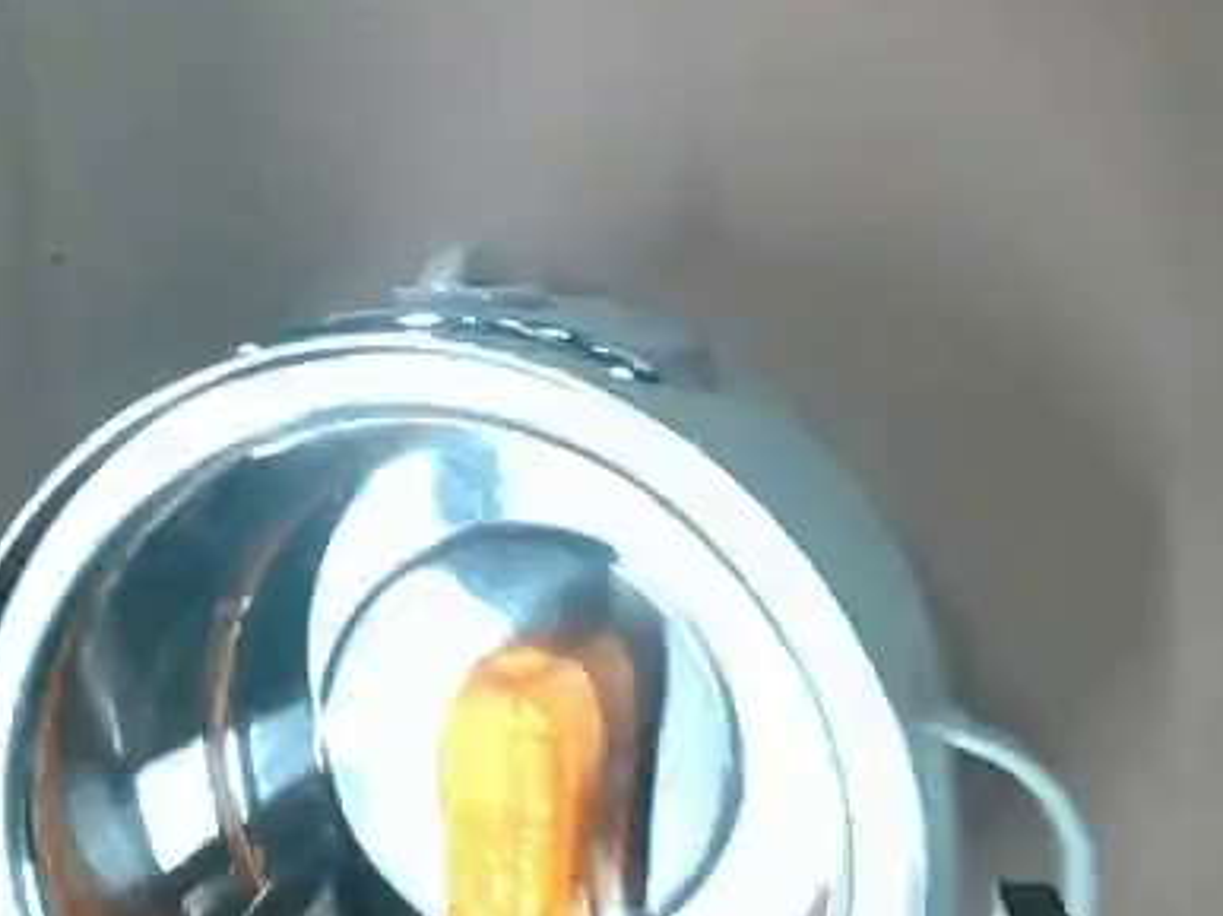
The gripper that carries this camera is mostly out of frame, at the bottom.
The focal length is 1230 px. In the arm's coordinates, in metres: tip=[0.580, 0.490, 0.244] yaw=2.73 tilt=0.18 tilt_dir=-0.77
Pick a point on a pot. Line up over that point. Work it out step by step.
Pot: pixel (891, 759)
Spot straight below the gripper: (841, 606)
Gap right in the image ≈ 0.022 m
Gap up in the image ≈ -0.009 m
Image right, in the arm's axes = (cos(yaw), sin(yaw)) = (cos(2.73), sin(2.73)) = (-0.916, 0.400)
Image up, in the arm's axes = (-sin(yaw), cos(yaw)) = (-0.400, -0.916)
Move = gap right × image right + gap up × image up = 0.022 × (-0.916, 0.400) + (-0.009) × (-0.400, -0.916) = (-0.017, 0.017) m
Target = tip + move = (0.580, 0.490) + (-0.017, 0.017) = (0.563, 0.507) m
Length of the move = √((-0.017)² + 0.017²) = 0.024 m
Lined up already (within 0.02 m)? 0.024 ≥ 0.02, so no
